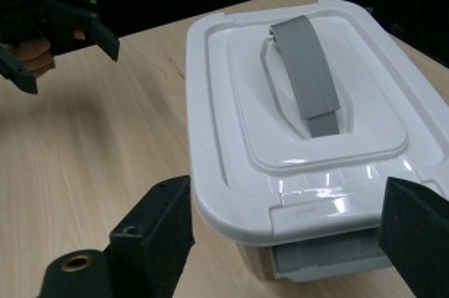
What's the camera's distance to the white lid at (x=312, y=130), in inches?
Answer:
I'd say 7.6 inches.
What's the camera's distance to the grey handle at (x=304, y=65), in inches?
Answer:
I'd say 7.7 inches.
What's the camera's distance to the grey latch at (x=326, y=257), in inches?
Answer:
I'd say 6.8 inches.
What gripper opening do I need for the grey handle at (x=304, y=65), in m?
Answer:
roughly 0.025 meters
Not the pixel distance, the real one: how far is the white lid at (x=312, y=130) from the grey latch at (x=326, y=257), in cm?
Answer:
Roughly 7.5 centimeters.
